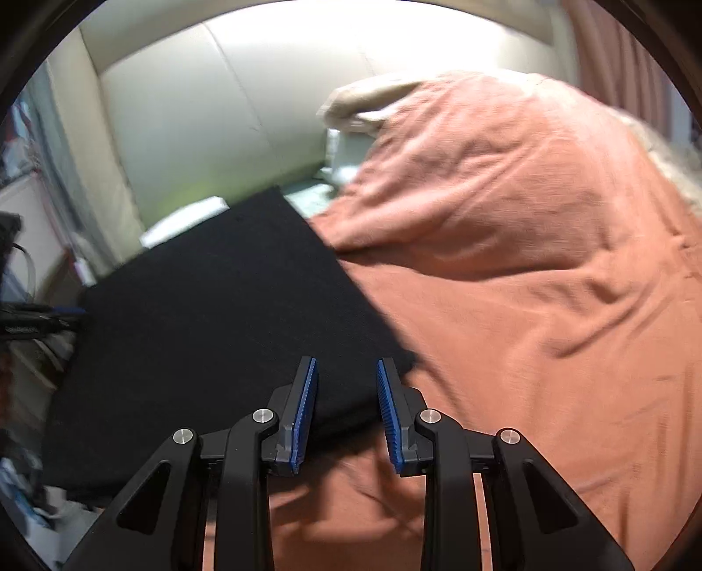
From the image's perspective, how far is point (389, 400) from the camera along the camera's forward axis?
0.09m

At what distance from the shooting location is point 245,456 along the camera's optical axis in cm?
6.1

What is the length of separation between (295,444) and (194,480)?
1.28 inches

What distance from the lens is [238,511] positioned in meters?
0.04

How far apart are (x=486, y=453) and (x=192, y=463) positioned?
8.5cm

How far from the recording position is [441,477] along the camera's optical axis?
54mm

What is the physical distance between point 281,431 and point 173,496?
3.9 cm

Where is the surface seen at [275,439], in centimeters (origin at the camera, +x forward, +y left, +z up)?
(7.2, 2.1, -4.3)

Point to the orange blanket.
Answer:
[526, 263]

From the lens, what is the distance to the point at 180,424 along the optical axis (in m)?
0.13

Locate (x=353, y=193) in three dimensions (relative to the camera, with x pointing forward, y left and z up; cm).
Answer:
(30.0, -0.7, 11.5)

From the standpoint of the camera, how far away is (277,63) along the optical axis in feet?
1.45

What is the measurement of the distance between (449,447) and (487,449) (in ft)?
0.05

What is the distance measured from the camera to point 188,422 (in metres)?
0.14

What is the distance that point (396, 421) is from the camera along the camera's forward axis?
0.08 meters
